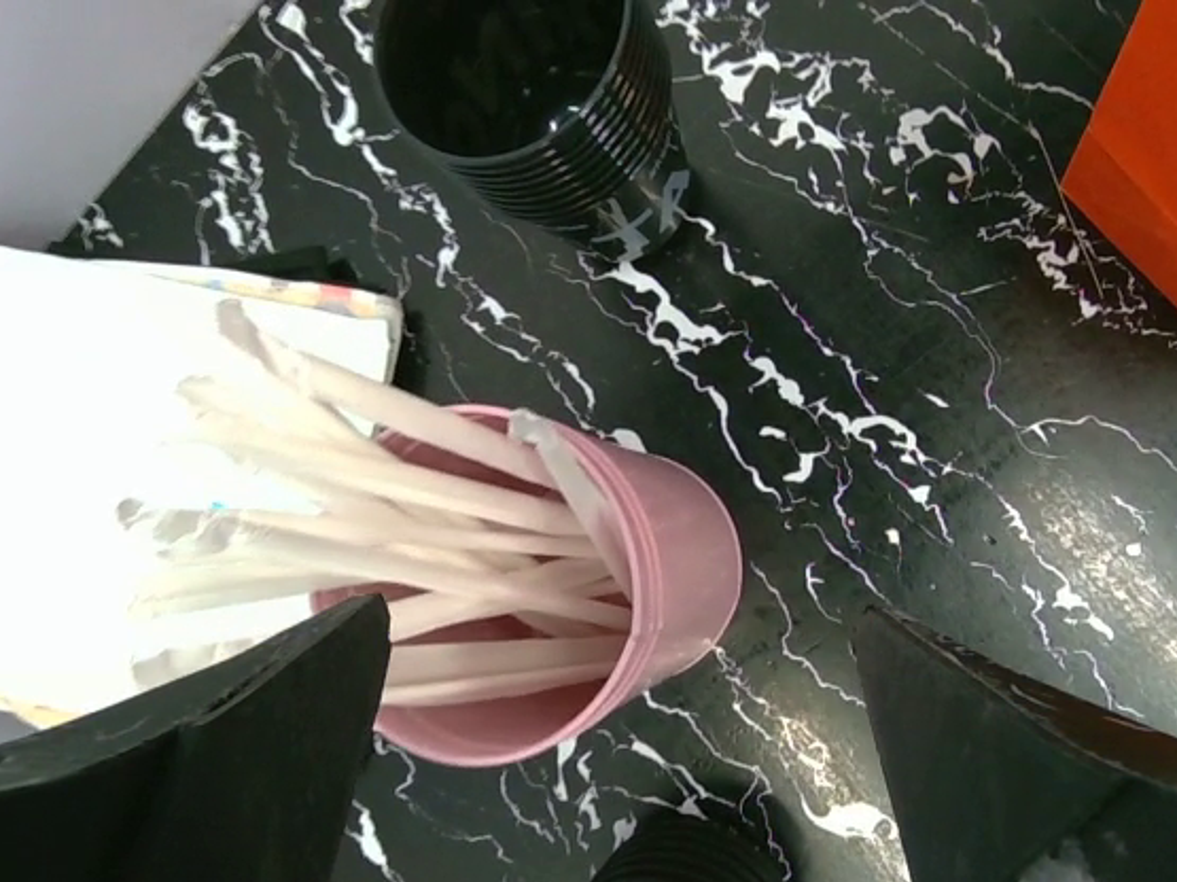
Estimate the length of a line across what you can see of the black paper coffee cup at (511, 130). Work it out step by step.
True size ≈ 9.7 cm
Opposite edges: (406, 130), (677, 130)
Apparent size = 677 − 406 = 271 px
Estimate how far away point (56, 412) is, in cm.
42.5
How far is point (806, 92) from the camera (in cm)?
36.6
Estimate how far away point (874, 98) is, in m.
0.357
